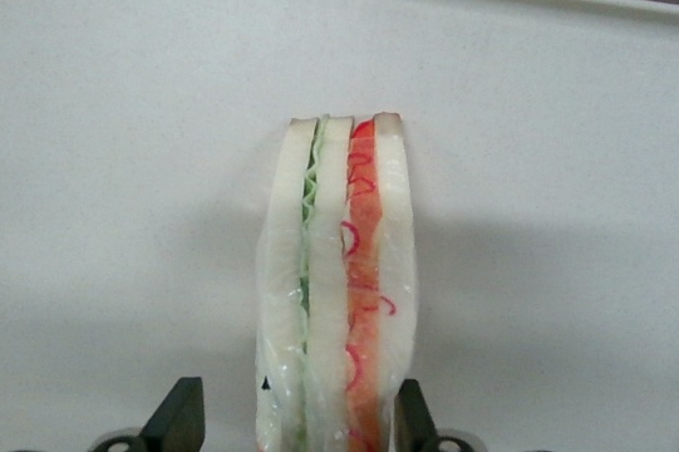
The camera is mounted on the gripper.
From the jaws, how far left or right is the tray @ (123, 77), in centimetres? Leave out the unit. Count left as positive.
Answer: 7.6
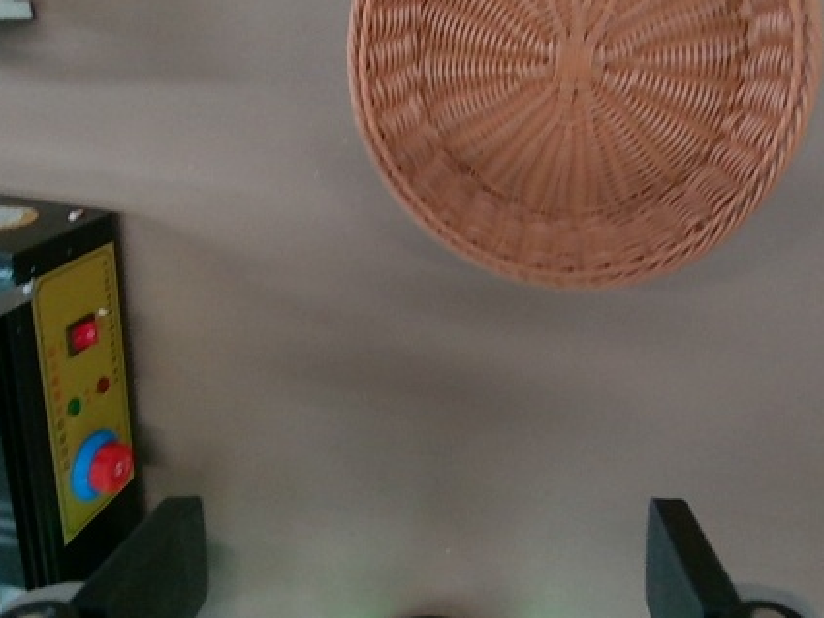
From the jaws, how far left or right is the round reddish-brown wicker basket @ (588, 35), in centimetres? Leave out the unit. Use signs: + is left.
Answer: -8.2
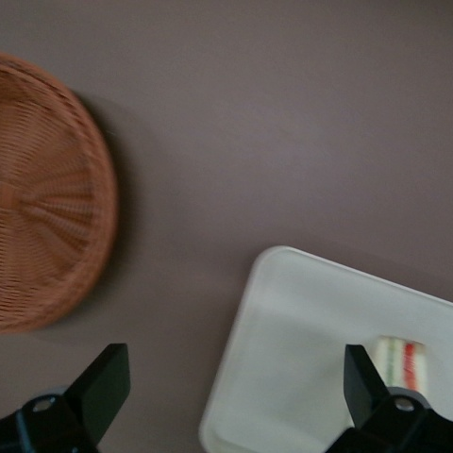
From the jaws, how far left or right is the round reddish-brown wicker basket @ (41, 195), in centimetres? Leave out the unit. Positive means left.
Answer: 24.4
